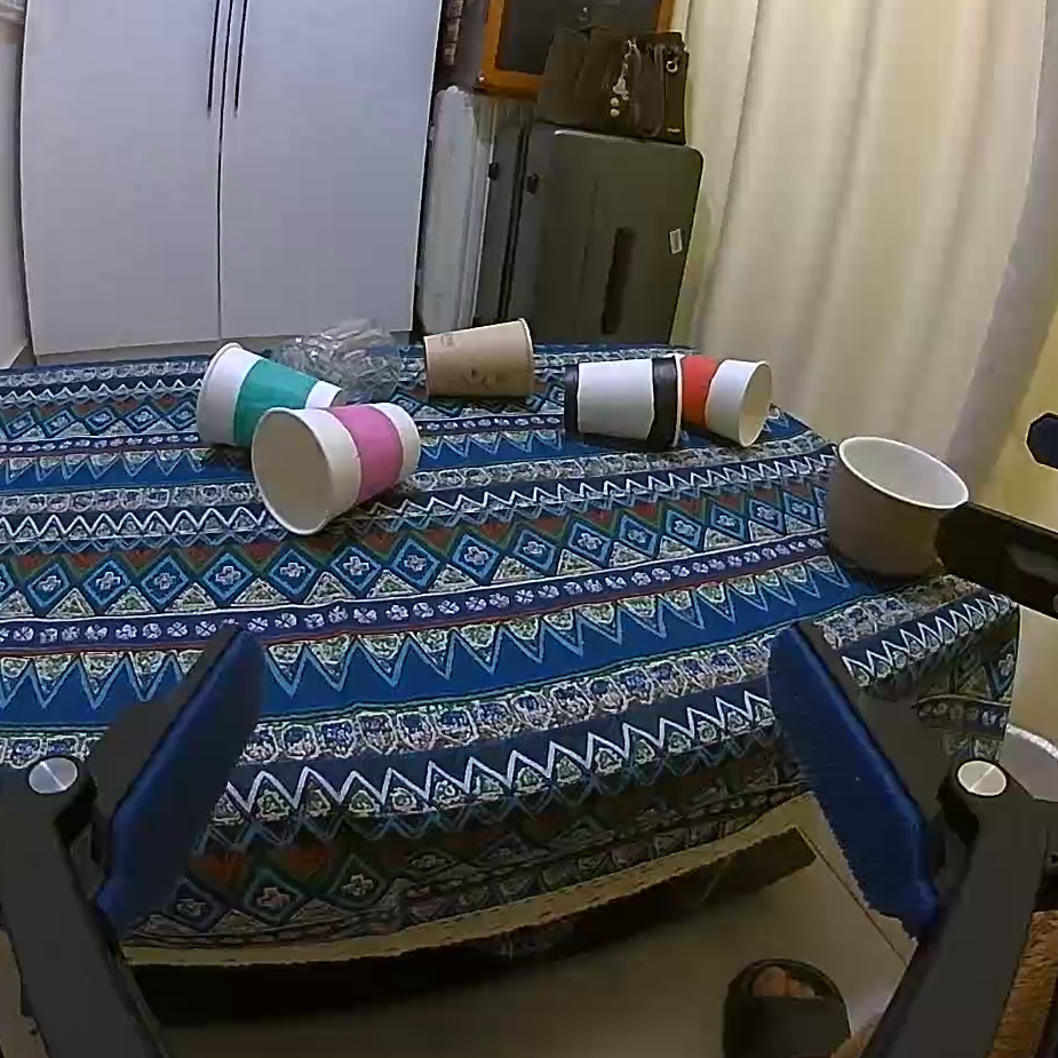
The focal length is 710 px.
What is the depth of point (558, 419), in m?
0.60
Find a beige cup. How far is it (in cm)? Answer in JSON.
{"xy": [470, 363], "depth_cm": 58.6}
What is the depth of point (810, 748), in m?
0.10
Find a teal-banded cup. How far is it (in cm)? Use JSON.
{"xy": [241, 383], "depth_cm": 45.5}
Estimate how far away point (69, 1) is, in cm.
110.8
